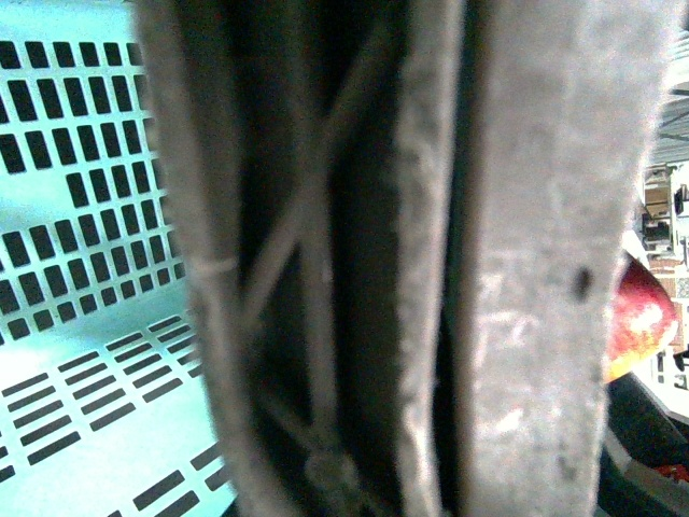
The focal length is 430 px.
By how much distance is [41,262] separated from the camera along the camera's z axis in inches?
9.96

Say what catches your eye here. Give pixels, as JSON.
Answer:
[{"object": "apple", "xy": [641, 324]}]
